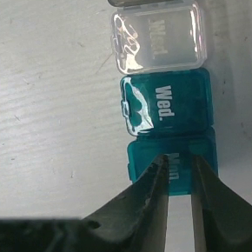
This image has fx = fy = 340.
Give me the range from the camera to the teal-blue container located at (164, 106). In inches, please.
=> 5.8 inches, roughly.
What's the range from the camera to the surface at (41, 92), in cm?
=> The surface at (41, 92) sits about 19.4 centimetres away.
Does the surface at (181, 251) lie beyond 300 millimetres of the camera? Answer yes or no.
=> No.
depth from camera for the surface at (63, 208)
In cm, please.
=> Depth: 21.3 centimetres.
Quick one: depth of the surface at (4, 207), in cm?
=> Roughly 22.7 centimetres from the viewpoint.
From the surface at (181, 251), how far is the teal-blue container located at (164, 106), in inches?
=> It's about 3.8 inches.
